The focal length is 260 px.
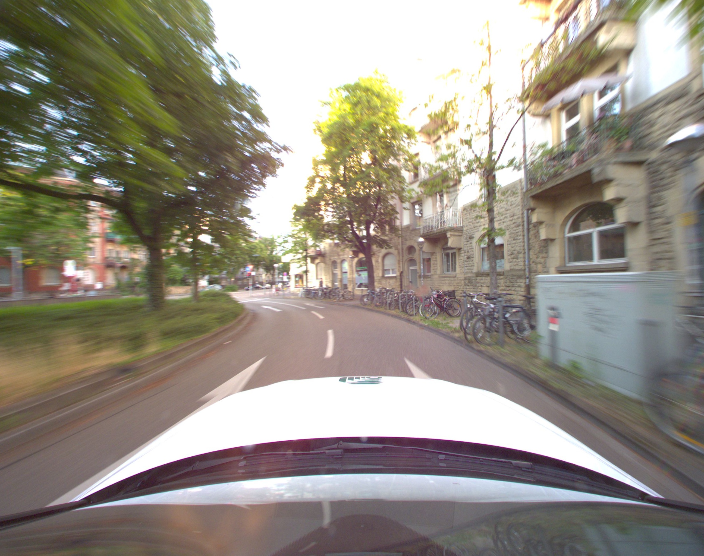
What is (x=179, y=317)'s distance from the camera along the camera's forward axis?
8.48 metres

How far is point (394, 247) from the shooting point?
21.9 meters

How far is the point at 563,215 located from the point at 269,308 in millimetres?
15797

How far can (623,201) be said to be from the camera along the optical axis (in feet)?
23.1

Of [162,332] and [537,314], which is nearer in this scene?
[537,314]

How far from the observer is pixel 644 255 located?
6952 mm

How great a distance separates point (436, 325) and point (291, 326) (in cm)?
503

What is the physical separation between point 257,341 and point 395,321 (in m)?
5.20

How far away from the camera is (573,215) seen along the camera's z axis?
11257mm

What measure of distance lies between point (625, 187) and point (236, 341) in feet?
37.4

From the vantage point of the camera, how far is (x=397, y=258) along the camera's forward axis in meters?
21.6

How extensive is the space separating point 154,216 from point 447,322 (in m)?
10.4

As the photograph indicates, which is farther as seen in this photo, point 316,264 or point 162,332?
point 316,264

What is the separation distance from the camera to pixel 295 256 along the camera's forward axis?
27.5 metres

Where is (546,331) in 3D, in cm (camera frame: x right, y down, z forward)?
(311, 89, 432)

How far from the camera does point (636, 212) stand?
702 cm

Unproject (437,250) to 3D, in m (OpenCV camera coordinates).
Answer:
(5.38, -1.75, 17.71)

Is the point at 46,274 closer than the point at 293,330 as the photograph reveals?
No

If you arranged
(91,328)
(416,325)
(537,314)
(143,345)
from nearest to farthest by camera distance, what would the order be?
(537,314) → (143,345) → (91,328) → (416,325)

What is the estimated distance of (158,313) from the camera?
8.94 m

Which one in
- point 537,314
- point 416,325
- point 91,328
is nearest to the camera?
point 537,314

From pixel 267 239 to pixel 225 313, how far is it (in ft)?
242

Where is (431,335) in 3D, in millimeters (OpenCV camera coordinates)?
(2105, 1637, 7456)
